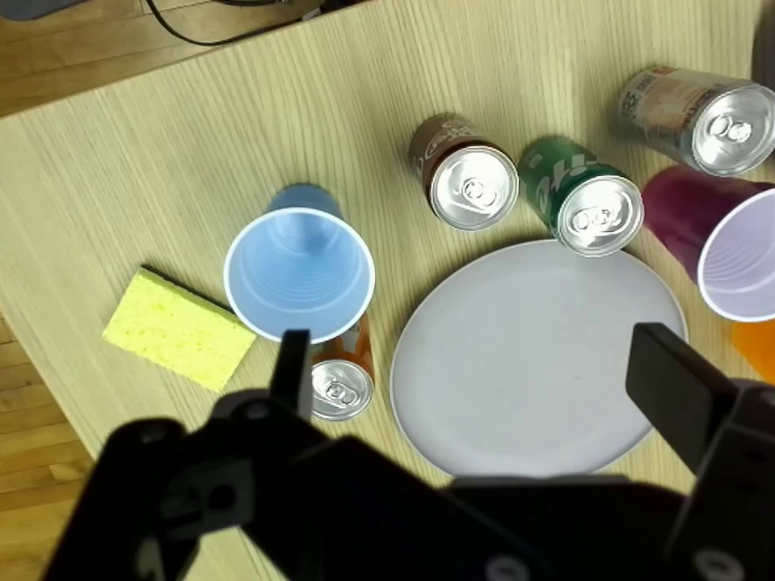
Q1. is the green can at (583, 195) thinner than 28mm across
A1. no

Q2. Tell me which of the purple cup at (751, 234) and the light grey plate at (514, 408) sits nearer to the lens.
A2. That would be the purple cup.

